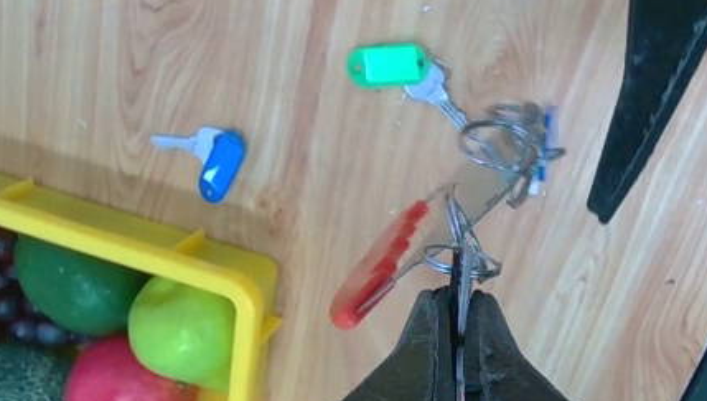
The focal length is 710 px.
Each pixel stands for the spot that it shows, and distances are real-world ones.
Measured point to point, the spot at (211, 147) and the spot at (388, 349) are 17 centimetres apart.
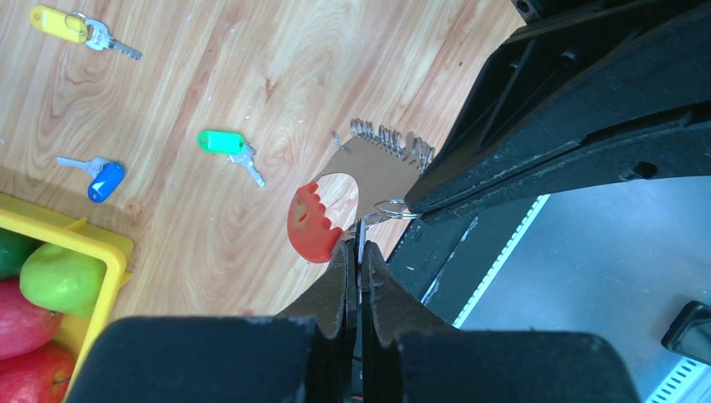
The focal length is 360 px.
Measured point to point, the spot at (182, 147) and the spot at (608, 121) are 37 centimetres apart.
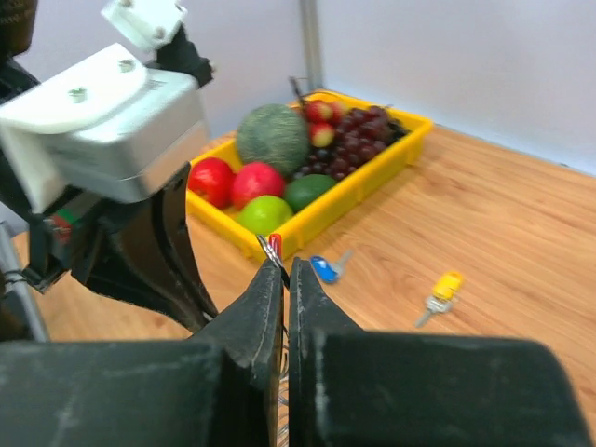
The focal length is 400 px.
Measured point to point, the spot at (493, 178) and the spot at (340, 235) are 26 centimetres apart.
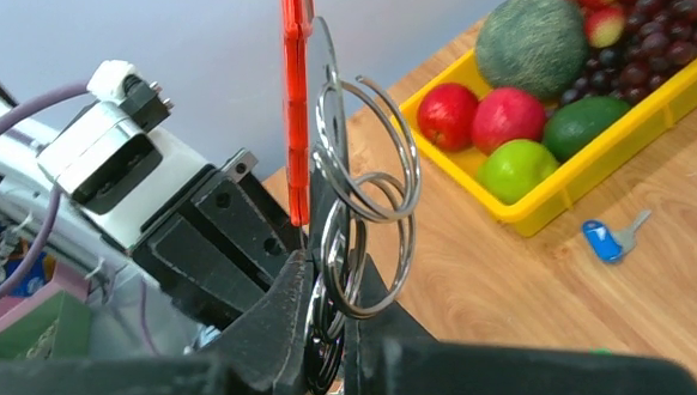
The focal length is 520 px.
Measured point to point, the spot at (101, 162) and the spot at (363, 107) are 63 centimetres apart.
